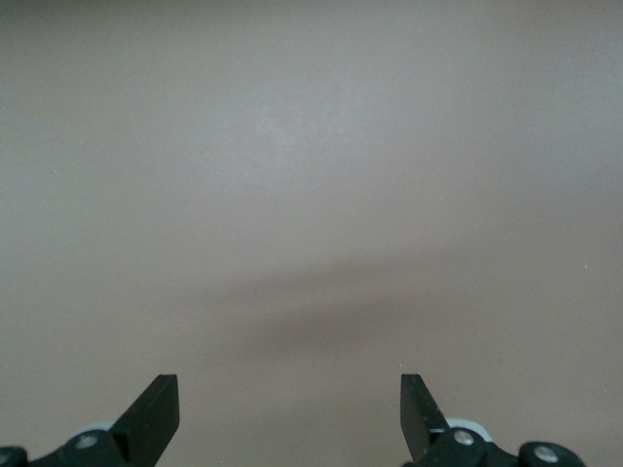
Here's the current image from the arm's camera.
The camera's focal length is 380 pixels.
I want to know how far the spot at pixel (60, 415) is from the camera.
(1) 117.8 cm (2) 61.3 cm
2

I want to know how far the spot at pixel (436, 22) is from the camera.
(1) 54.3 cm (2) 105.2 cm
1

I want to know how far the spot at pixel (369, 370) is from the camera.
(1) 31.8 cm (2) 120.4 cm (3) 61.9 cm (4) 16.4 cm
3

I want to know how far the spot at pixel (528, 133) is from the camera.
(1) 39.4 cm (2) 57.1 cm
2

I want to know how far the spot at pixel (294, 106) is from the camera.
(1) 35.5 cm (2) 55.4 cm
2

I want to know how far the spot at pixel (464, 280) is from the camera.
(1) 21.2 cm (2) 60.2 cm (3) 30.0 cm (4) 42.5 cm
2

